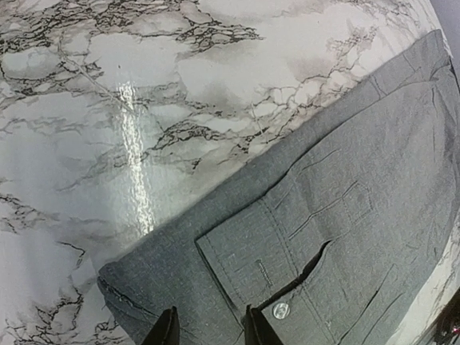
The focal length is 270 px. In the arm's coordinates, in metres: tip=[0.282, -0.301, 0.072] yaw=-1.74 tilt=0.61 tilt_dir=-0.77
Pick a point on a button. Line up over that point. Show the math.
Button: at (281, 309)
Where the gripper would land: (173, 278)
Error right in the image ≈ 0.076 m
Error up in the image ≈ -0.036 m
Image right, in the arm's axes = (cos(yaw), sin(yaw)) = (cos(-1.74), sin(-1.74)) = (-0.168, -0.986)
Image up, in the arm's axes = (-sin(yaw), cos(yaw)) = (0.986, -0.168)
Move = error right × image right + error up × image up = 0.076 × (-0.168, -0.986) + (-0.036) × (0.986, -0.168) = (-0.048, -0.069) m
New position = tip + move = (0.282, -0.301) + (-0.048, -0.069) = (0.234, -0.370) m
Distance to move = √((-0.048)² + (-0.069)²) = 0.084 m
Lined up to begin with (within 0.02 m)? 0.084 ≥ 0.02, so no
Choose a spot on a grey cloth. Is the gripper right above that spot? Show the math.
Grey cloth: at (356, 195)
Where the gripper would land: (173, 278)
Error right in the image ≈ 0.156 m
Error up in the image ≈ 0.045 m
Image right, in the arm's axes = (cos(yaw), sin(yaw)) = (cos(-1.74), sin(-1.74)) = (-0.168, -0.986)
Image up, in the arm's axes = (-sin(yaw), cos(yaw)) = (0.986, -0.168)
Move = error right × image right + error up × image up = 0.156 × (-0.168, -0.986) + 0.045 × (0.986, -0.168) = (0.018, -0.161) m
New position = tip + move = (0.282, -0.301) + (0.018, -0.161) = (0.300, -0.462) m
Distance to move = √(0.018² + (-0.161)²) = 0.162 m
Lined up (within 0.02 m)? 0.162 ≥ 0.02, so no
